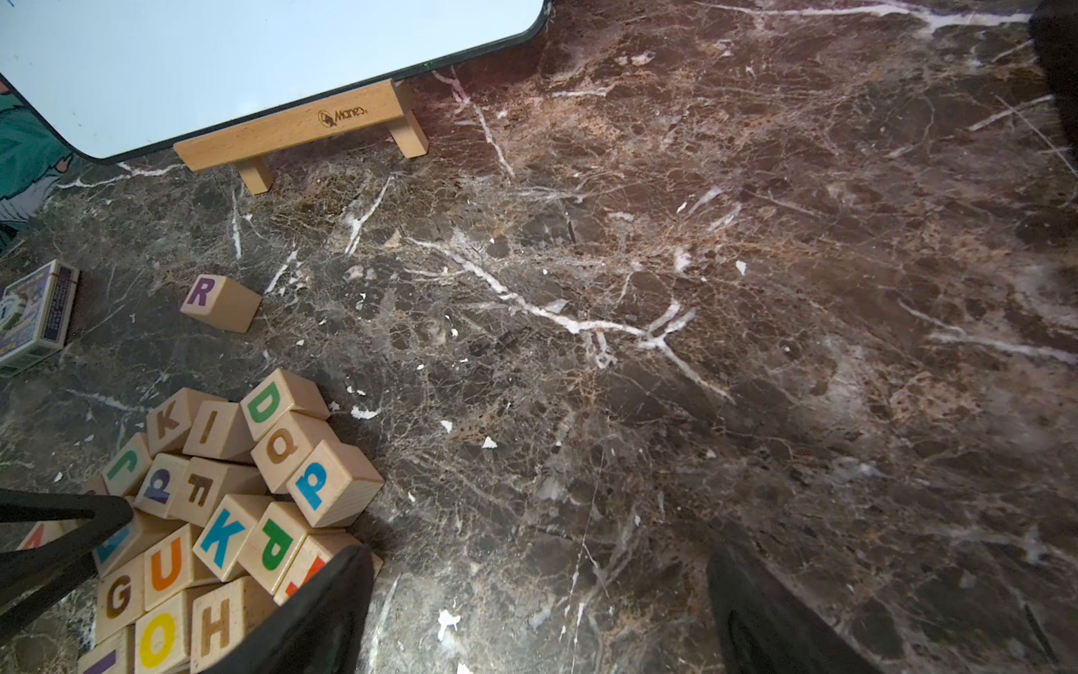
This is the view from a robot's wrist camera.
(1) What distance is the whiteboard from the camera at? Give it in m.
Solution: roughly 0.274 m
(2) For the wooden easel and the block at column 334, row 483, which is farther from the camera?
Solution: the wooden easel
(3) Does the block at column 334, row 483 surpass 0.027 m in width?
Solution: yes
